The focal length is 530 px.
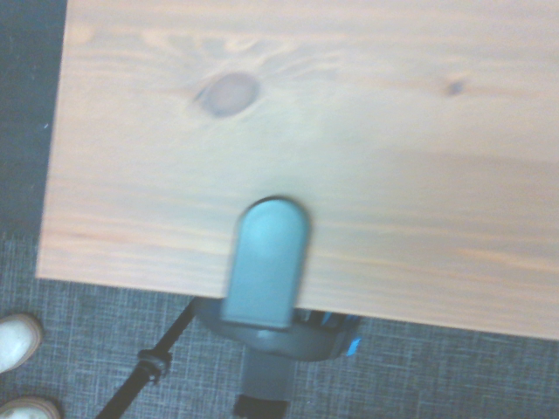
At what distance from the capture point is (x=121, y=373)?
1.112m

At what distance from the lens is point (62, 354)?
112.2 cm

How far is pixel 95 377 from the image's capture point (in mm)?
1119

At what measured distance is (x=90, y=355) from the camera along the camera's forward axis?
1115mm

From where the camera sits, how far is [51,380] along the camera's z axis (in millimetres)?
1129
